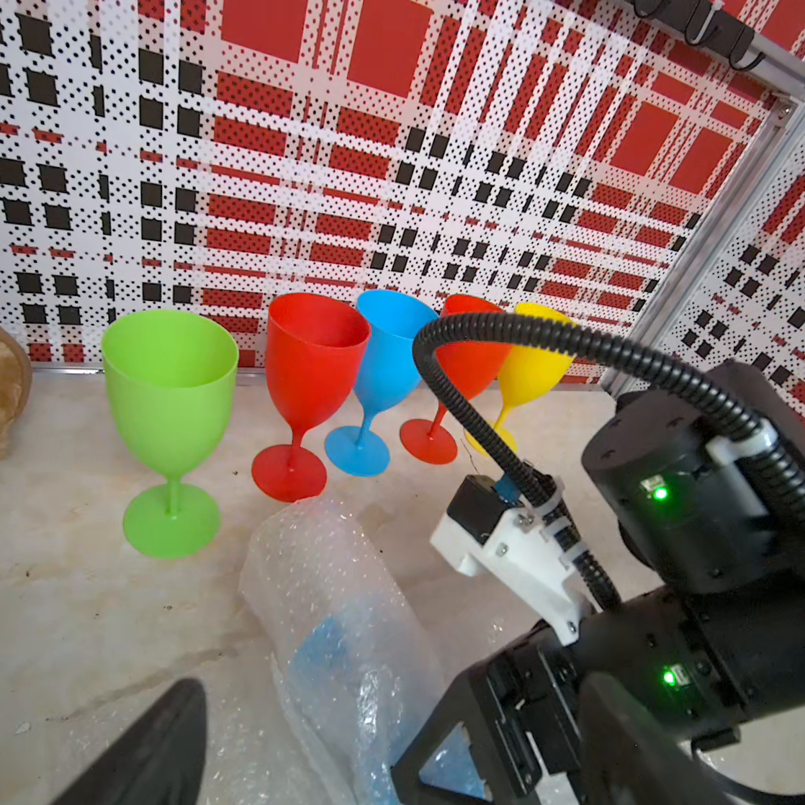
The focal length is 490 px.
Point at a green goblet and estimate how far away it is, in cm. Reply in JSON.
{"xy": [168, 352], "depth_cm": 34.9}
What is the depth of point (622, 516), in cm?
17.4
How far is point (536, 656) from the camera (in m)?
0.204
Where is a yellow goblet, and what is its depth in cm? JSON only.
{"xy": [533, 370], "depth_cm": 53.7}
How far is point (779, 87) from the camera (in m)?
0.594
